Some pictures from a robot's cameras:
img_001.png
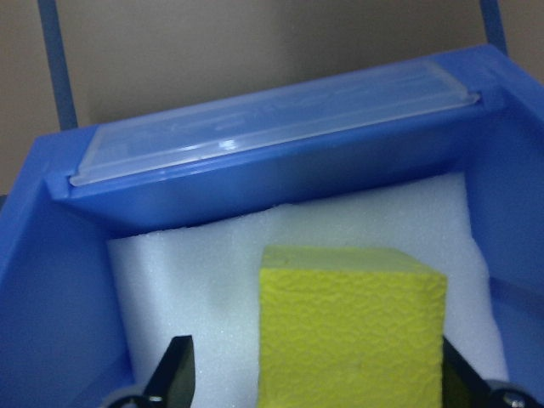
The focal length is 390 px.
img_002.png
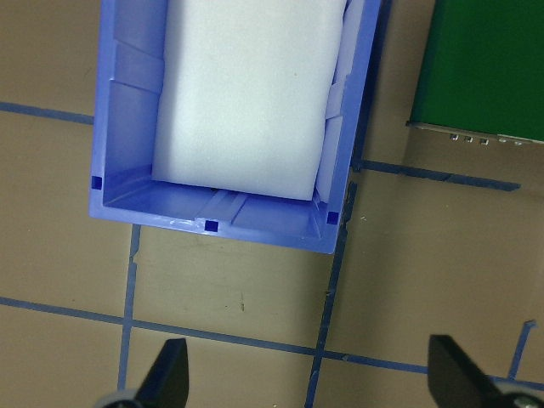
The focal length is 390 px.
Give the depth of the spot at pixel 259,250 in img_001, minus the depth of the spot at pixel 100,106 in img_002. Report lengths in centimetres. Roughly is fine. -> -12
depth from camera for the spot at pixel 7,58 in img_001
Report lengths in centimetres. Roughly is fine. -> 22
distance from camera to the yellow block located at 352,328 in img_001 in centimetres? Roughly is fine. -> 12
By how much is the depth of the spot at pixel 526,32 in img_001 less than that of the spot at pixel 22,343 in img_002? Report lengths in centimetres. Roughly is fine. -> 28
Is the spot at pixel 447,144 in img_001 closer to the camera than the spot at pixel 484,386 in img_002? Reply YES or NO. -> NO
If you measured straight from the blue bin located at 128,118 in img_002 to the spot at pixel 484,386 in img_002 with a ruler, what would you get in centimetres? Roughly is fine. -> 32
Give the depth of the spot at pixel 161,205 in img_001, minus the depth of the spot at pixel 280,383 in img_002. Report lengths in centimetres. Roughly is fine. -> -32
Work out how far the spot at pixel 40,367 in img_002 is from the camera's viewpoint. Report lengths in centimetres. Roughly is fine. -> 51
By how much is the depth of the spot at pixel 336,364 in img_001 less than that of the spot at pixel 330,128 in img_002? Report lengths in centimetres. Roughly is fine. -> 24
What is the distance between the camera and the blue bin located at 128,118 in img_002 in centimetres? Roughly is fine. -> 34
